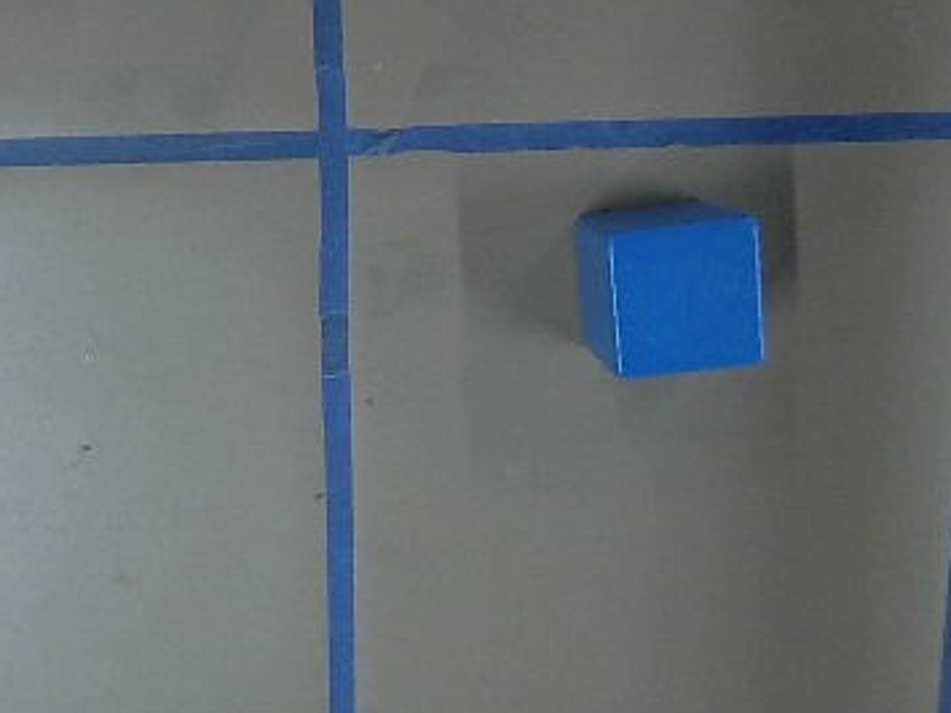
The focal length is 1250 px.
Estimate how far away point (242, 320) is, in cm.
45.1
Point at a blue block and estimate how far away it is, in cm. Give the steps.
Position in the image: (673, 296)
Edges: (583, 297), (762, 279)
Size in pixels = √((762 - 583)² + (297 - 279)²) = 180 px
Real size ≈ 5.8 cm
Distance from the camera = focal length × real size / size in pixels = 1250 × 5.8 / 180 = 40.3 cm
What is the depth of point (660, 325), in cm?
40.1
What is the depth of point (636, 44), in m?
0.434
